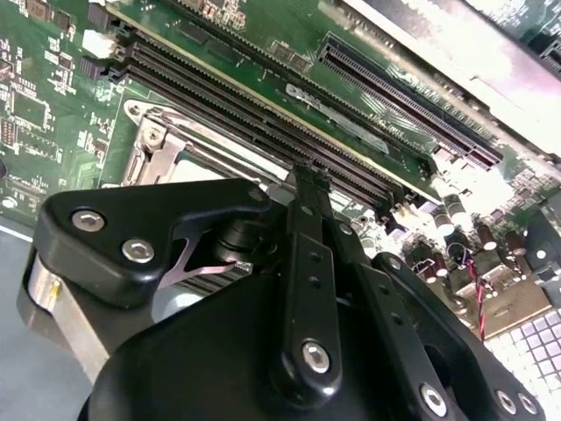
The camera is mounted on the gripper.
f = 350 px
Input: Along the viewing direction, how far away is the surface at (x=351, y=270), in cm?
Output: Roughly 9.8 cm
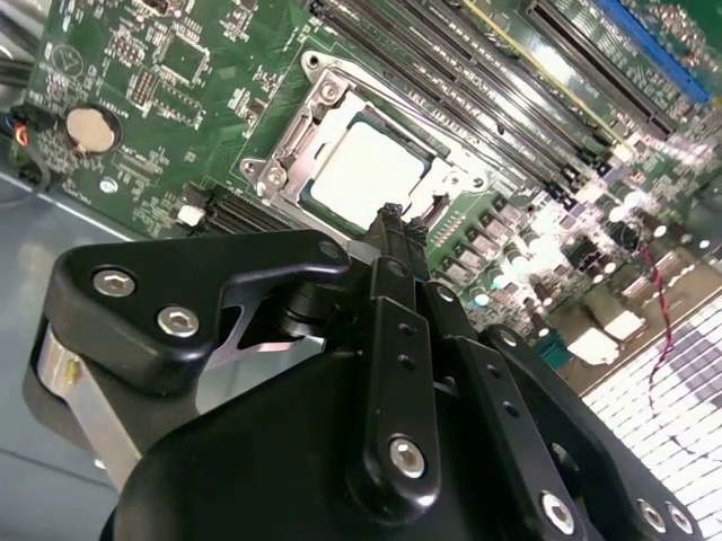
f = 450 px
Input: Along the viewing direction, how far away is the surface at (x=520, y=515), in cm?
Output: Roughly 6.2 cm
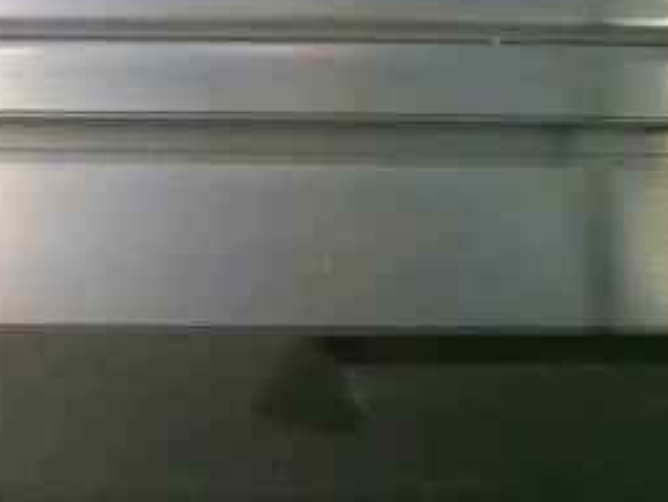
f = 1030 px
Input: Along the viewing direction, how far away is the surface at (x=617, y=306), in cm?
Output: Roughly 20.7 cm
